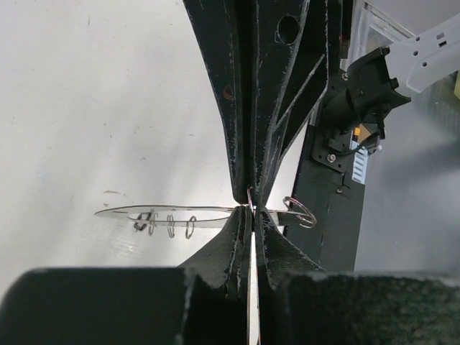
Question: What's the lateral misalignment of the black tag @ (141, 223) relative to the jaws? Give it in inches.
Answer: Left: 5.4in

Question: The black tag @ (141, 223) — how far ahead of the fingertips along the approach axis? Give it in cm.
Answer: Roughly 11.1cm

